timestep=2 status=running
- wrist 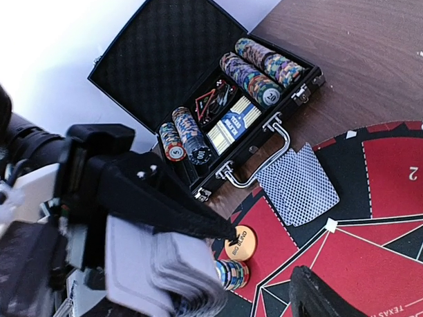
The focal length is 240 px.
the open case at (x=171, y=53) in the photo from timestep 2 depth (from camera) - 0.446 m
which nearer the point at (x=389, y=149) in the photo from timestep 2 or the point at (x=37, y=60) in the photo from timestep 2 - the point at (x=389, y=149) in the photo from timestep 2
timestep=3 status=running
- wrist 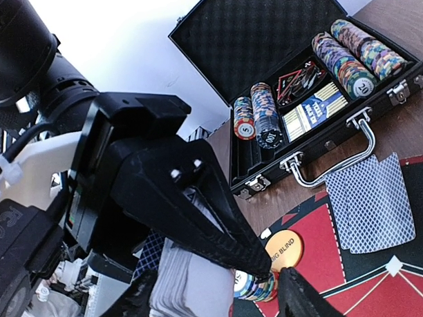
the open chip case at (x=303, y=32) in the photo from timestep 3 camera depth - 0.360 m
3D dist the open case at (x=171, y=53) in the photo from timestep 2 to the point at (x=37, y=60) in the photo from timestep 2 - 0.316 m
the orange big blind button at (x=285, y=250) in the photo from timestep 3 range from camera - 0.229 m
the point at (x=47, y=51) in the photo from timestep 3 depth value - 0.097 m
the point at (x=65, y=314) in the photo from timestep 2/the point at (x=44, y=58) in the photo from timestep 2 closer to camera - the point at (x=44, y=58) in the photo from timestep 2
